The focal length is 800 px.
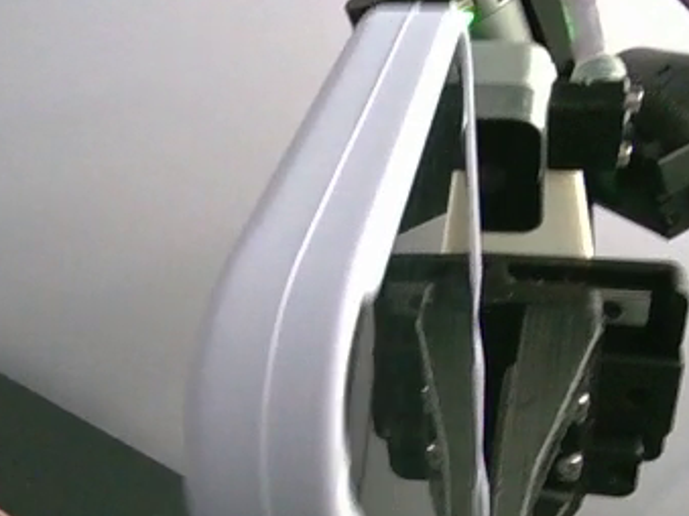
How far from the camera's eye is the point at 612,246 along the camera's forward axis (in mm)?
700

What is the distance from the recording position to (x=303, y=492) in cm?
6.3

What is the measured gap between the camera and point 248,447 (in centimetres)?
6.5

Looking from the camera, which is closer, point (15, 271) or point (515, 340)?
point (515, 340)

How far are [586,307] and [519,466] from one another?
48mm

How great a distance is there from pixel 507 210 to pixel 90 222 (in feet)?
2.129

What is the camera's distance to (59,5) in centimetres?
75.9

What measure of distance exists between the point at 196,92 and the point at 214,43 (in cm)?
4.6

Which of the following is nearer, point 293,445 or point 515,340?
point 293,445

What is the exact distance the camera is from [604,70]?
182 millimetres

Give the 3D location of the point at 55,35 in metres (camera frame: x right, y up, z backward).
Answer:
(-0.268, 0.206, -0.763)

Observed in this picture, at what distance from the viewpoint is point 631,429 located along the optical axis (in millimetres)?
225

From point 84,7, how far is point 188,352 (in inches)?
13.13

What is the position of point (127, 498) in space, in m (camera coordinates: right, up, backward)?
(-0.178, -0.198, -0.645)

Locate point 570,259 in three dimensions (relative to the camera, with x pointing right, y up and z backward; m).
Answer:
(0.062, 0.000, -0.218)

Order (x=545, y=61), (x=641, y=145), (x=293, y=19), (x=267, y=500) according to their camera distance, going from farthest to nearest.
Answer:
1. (x=293, y=19)
2. (x=641, y=145)
3. (x=545, y=61)
4. (x=267, y=500)

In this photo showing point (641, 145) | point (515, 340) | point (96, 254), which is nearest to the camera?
point (515, 340)

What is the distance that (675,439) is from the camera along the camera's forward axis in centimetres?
70.5

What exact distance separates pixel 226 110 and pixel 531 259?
1.847 feet

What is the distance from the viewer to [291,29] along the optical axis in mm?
724

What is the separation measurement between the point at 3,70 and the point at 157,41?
6.20 inches

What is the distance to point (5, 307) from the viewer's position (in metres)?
0.802
